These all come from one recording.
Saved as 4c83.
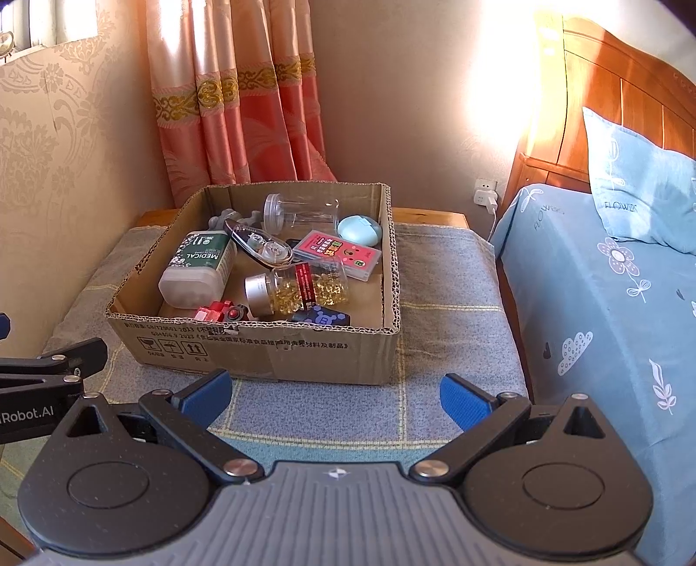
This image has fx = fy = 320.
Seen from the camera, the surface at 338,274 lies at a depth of 29.9 centimetres.
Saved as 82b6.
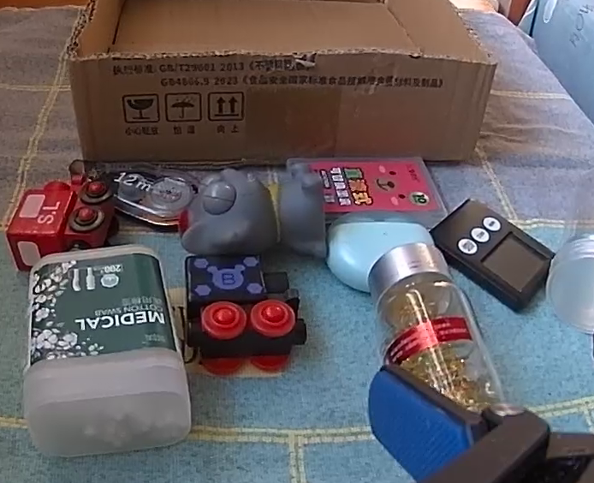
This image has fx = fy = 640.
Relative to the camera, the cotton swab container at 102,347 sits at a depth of 23.6 centimetres.
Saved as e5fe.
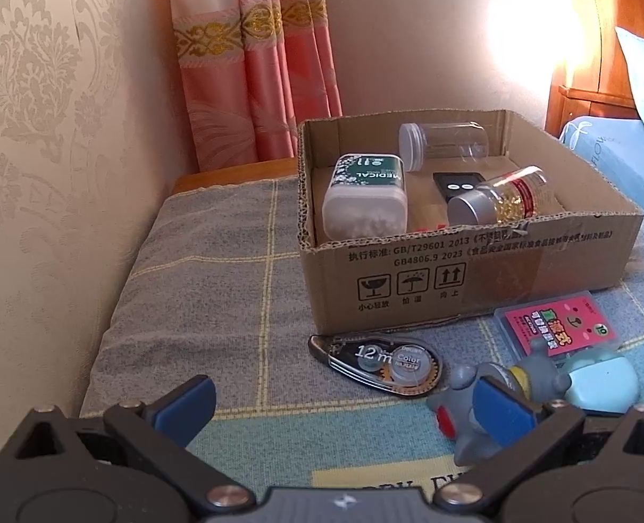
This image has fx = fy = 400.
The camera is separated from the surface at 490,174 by 40.5 centimetres.
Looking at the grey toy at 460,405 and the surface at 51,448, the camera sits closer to the surface at 51,448.
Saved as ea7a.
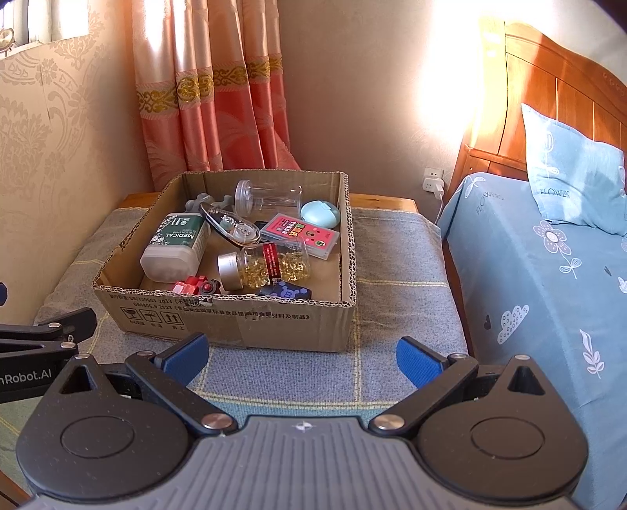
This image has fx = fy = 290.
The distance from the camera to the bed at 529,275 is 52.4 centimetres.
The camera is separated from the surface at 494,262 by 68.3 centimetres.
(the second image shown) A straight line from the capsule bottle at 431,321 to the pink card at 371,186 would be 13.1 centimetres long.
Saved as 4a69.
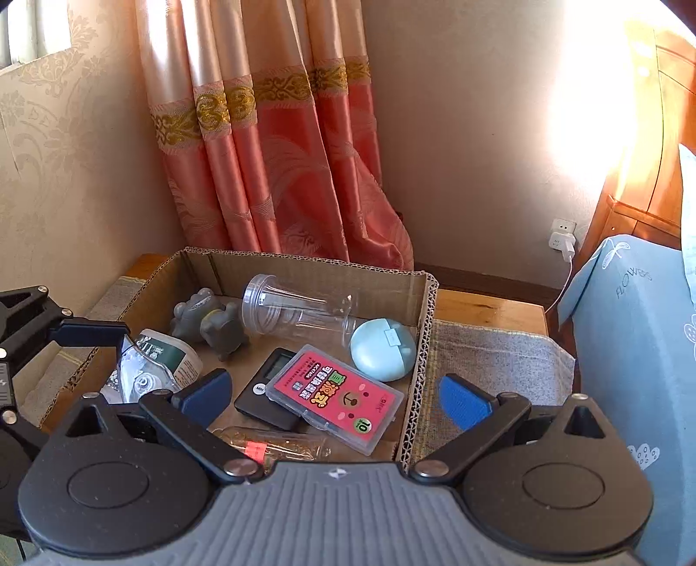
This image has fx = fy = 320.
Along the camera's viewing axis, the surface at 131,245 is 43.6 centimetres out.
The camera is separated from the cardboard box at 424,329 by 21.4 centimetres.
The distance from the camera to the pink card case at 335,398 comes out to 22.1 centimetres.
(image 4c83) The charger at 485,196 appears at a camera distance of 108.2 centimetres.
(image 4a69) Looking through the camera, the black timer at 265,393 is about 22.6 centimetres away.
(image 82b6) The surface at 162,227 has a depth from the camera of 34.9 centimetres.
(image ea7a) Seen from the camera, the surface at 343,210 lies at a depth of 35.3 centimetres.
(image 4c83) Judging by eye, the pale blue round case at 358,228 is 38.6 centimetres from the camera.
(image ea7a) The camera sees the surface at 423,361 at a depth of 10.5 centimetres.
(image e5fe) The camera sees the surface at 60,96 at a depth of 26.3 centimetres.
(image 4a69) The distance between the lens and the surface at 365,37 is 64.7 centimetres.
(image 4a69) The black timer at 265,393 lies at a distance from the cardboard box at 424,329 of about 12.2 centimetres.
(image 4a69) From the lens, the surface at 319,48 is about 47.0 centimetres away.
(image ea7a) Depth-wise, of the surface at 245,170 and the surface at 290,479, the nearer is the surface at 290,479.
